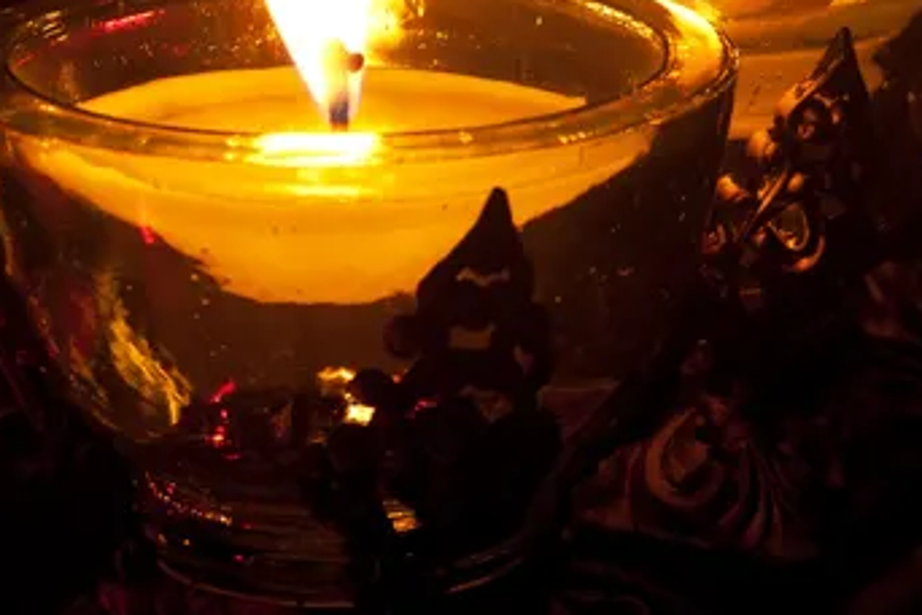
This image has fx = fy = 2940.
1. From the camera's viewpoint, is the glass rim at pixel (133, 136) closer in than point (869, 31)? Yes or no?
yes
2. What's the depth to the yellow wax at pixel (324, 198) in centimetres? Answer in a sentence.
The yellow wax at pixel (324, 198) sits about 23.8 centimeters away.
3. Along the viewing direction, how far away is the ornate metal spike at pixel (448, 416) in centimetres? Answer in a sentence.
The depth is 24.2 centimeters.
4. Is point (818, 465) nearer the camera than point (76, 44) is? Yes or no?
no
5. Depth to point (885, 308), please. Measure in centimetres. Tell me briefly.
Maybe 36.3 centimeters.
